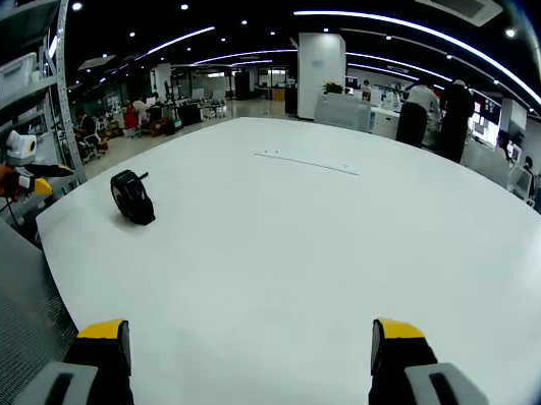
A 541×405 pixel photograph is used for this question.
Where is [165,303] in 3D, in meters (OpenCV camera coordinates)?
(-0.116, 0.112, 0.200)

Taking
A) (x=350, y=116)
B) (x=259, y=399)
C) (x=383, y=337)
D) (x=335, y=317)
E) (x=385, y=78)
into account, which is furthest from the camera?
(x=385, y=78)

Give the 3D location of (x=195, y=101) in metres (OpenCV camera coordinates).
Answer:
(-1.967, -2.804, 5.143)

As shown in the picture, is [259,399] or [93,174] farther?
[93,174]

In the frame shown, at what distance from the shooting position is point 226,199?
392mm

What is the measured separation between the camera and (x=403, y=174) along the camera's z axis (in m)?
0.541

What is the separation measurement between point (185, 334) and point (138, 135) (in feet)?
17.399

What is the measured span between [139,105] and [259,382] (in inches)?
205.81

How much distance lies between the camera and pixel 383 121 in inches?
99.16

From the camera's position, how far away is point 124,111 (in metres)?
4.221

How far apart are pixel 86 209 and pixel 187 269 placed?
0.362 meters

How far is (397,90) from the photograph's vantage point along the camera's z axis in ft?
16.214

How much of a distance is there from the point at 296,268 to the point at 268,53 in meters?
6.930

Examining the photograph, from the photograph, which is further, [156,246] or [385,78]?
[385,78]

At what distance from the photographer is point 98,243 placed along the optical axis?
27.7 centimetres

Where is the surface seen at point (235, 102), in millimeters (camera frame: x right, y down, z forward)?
(-978, -3047, 5946)

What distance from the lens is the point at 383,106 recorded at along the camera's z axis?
4.473 metres

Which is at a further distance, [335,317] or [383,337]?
[335,317]

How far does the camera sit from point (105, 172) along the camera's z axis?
566 millimetres

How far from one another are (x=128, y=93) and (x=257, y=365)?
7.303 meters

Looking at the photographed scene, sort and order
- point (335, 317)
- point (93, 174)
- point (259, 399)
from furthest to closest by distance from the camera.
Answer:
point (93, 174) → point (335, 317) → point (259, 399)

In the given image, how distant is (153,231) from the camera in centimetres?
31.0

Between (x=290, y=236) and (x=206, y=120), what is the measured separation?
5.368m
